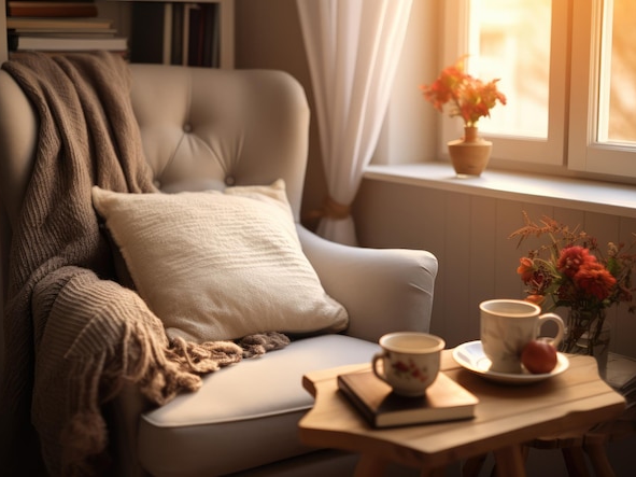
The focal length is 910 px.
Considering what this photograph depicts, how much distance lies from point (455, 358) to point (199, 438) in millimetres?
448

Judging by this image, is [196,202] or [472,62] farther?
[472,62]

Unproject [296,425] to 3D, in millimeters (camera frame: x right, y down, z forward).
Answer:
(-38, 332, 1605)

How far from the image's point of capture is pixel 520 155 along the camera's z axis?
2345 millimetres

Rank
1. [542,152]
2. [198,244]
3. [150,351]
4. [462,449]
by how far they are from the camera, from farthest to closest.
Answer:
[542,152] → [198,244] → [150,351] → [462,449]

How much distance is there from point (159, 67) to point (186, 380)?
100cm

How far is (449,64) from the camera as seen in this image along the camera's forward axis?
2492mm

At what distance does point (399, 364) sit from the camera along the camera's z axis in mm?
1272

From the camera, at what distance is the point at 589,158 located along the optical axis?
2.15 m

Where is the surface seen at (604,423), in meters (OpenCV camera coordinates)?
(0.47, 0.30, 1.49)

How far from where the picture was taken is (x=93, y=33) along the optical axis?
2451 millimetres

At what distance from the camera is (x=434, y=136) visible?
259cm

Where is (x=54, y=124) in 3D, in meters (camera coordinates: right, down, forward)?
(-0.58, -0.25, 2.00)

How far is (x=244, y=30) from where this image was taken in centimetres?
285

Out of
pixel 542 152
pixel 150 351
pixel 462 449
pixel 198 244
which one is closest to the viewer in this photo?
pixel 462 449

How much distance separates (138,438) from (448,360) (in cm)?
55

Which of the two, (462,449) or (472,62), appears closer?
(462,449)

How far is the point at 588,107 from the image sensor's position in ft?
7.01

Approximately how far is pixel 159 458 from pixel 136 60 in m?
1.46

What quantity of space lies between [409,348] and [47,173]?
1.00 m

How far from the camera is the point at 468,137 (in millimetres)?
2219

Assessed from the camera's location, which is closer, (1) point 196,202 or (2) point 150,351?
(2) point 150,351

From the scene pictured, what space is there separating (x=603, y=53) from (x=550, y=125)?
23cm
